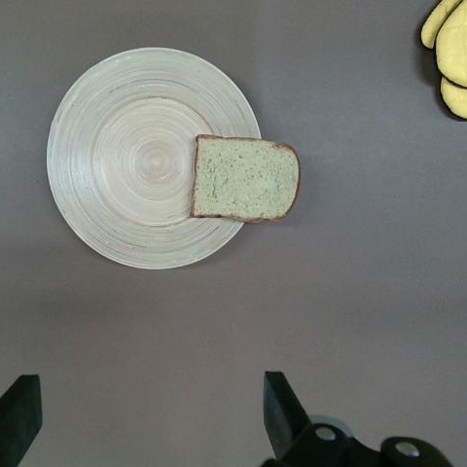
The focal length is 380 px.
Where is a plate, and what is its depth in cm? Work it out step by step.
Pixel: (122, 195)
Endpoints: (129, 266), (171, 48)
Apparent size = √((171 − 129)² + (266 − 48)²) = 222 px
Actual size ≈ 30.8 cm
Distance from the camera = focal length × actual size ÷ apparent size = 380 × 30.8 ÷ 222 = 52.7 cm
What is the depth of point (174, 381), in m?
0.602
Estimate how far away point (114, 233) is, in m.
0.555
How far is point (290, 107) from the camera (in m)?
0.536
